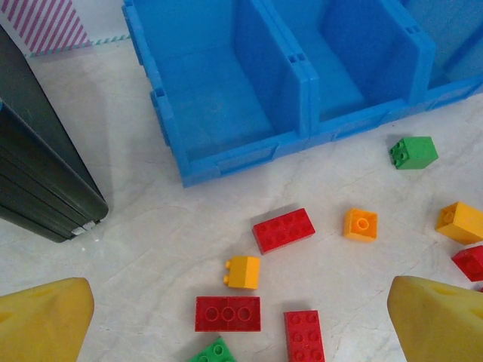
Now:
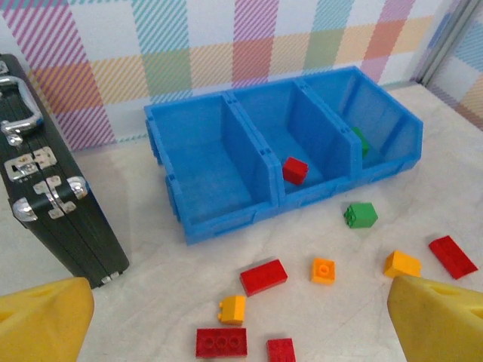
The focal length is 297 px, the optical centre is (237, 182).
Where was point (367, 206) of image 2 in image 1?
[425, 141]
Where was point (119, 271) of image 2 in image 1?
[95, 221]
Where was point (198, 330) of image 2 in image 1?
[199, 298]
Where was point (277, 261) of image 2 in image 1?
[302, 211]
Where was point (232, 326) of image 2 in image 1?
[242, 293]
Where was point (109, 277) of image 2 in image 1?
[81, 228]
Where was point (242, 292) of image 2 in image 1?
[255, 248]
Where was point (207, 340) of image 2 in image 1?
[209, 310]
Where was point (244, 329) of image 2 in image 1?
[257, 299]
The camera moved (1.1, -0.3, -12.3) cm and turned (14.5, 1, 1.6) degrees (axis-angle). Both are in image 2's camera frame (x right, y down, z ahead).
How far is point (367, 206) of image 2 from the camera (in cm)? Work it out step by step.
In image 1: (425, 141)
Lens distortion: small
Corrected for the turn = (425, 141) rotated by (-14.5, -1, -1.6) degrees = (417, 212)
Disparity in x = 417 - 367 = 50 px
Pixels from centre = 417 - 237 = 180 px
Depth = (focal length · move right - pixels from centre · move ahead) / disparity = (297 · 1.1 - 180 · (-12.3)) / 50 = (326.7 - (-2214)) / 50 = 2540.7 / 50 = 50.8 cm
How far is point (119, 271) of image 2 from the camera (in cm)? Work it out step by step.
In image 1: (95, 221)
Lens distortion: small
Corrected for the turn = (95, 221) rotated by (-14.5, -1, -1.6) degrees = (80, 307)
Disparity in x = 80 - 119 = -39 px
Pixels from centre = 80 - 237 = -157 px
Depth = (focal length · move right - pixels from centre · move ahead) / disparity = (297 · 1.1 - (-157) · (-12.3)) / (-39) = (326.7 - 1931.1) / (-39) = -1604.4 / (-39) = 41.1 cm
